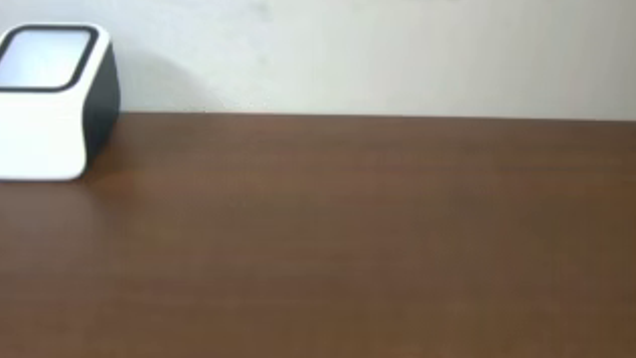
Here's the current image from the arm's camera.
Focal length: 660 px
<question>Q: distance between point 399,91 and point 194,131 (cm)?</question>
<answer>19.2 centimetres</answer>
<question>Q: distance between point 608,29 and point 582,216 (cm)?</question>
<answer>21.0 centimetres</answer>
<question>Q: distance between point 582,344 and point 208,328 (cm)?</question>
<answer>20.8 centimetres</answer>
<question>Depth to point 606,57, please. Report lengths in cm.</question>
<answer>58.4 centimetres</answer>
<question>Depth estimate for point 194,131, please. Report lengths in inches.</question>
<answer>23.9 inches</answer>
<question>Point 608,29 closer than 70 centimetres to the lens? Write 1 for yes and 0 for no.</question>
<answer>1</answer>
